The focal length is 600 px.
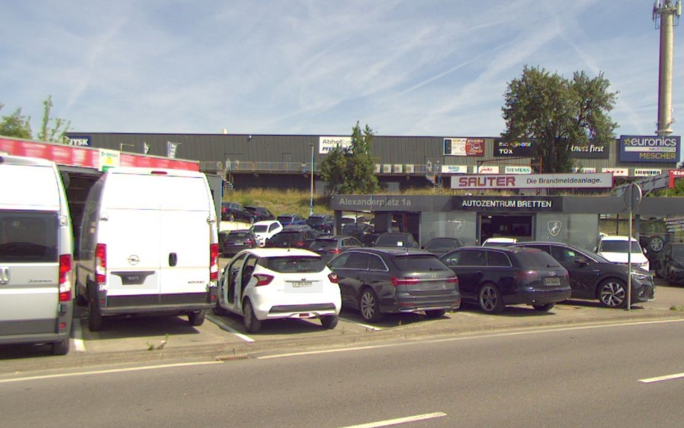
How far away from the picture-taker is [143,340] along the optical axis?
28.4ft

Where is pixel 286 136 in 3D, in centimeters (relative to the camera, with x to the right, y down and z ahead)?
(-692, -939, 7713)

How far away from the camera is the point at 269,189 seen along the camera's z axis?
70629 mm

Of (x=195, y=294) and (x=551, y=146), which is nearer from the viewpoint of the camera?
(x=195, y=294)

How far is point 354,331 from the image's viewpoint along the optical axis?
9.85 m

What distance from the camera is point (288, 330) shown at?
1052cm

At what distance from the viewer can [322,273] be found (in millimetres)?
11095

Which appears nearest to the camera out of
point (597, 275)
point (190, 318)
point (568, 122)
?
point (190, 318)

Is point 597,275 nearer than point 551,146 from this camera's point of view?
Yes

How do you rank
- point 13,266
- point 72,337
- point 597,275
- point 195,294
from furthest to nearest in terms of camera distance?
point 597,275 > point 195,294 > point 72,337 > point 13,266

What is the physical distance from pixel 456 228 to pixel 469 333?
1887 centimetres

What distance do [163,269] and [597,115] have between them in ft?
177

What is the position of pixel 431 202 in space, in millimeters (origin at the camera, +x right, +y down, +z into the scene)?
(4334, -541, 28934)

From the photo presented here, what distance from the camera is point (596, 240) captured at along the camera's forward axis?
76.1ft

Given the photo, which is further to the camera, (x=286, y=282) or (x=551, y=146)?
(x=551, y=146)

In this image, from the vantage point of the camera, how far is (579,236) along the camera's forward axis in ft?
87.6

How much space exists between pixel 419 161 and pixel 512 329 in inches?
2571

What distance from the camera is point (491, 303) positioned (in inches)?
509

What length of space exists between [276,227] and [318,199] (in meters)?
24.9

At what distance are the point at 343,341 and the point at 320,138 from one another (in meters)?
68.2

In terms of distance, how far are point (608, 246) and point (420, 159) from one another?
52981 mm

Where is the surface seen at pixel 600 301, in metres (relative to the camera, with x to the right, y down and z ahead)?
(6.51, 2.12, 14.80)

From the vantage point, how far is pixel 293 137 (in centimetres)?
7687
